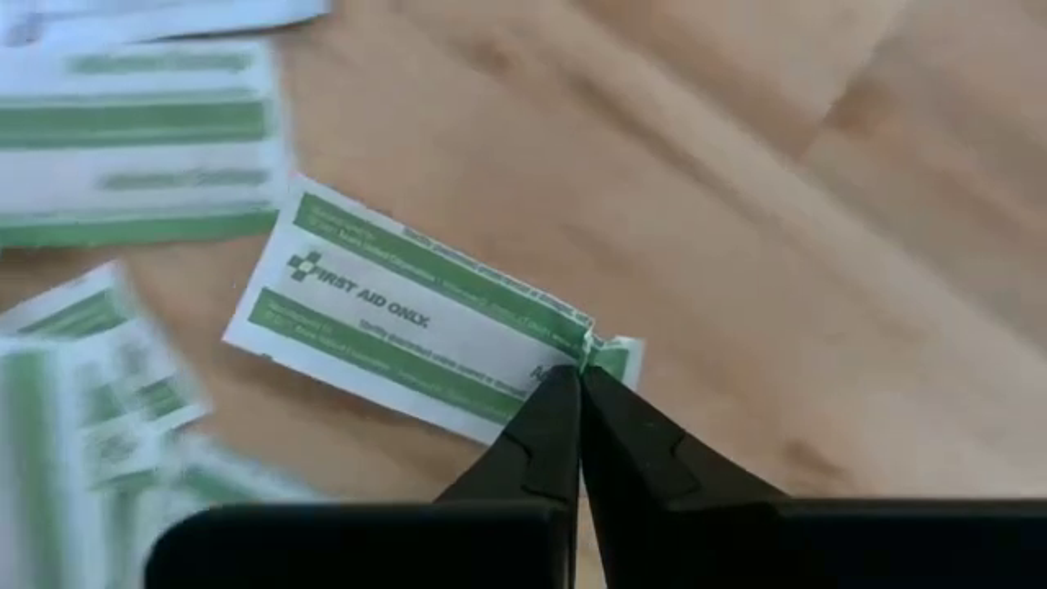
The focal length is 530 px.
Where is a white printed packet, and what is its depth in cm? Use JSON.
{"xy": [372, 310], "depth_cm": 9.9}
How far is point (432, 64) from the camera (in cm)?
9.0
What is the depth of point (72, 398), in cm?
9.9
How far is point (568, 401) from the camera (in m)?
0.086
